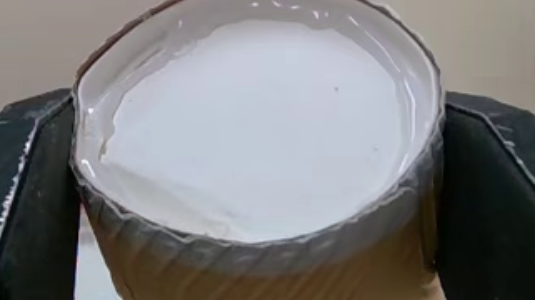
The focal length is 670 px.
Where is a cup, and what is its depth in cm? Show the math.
Location: (259, 147)
Endpoints: (80, 187), (435, 187)
Size in the image = 435 − 80 = 355 px
Real size ≈ 4.6 cm
Distance from the camera = focal length × real size / size in the image = 670 × 4.6 / 355 = 8.7 cm
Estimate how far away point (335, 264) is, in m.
0.08
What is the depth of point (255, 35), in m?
0.11
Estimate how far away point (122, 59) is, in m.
0.11
